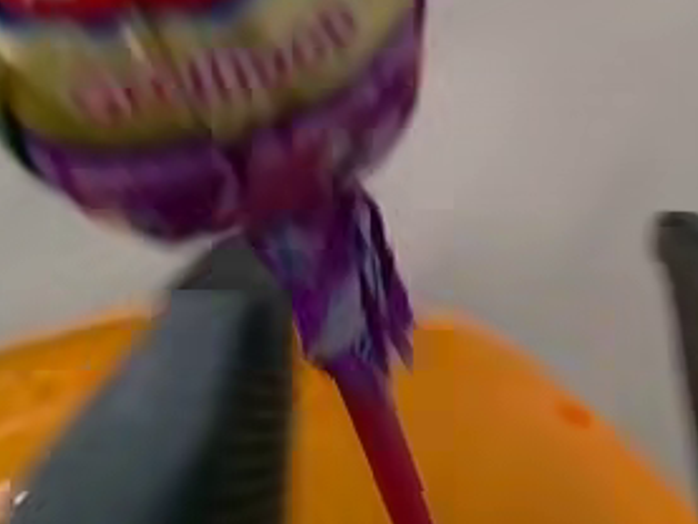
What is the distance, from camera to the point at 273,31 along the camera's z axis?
86 millimetres

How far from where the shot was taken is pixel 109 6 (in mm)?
85

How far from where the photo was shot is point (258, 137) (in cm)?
9.0

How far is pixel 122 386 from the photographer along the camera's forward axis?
73 mm

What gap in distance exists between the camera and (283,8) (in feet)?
0.279

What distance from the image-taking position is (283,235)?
97 millimetres

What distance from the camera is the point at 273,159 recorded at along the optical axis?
9.0 centimetres

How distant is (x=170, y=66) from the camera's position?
0.087m

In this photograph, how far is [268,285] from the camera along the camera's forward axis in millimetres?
79
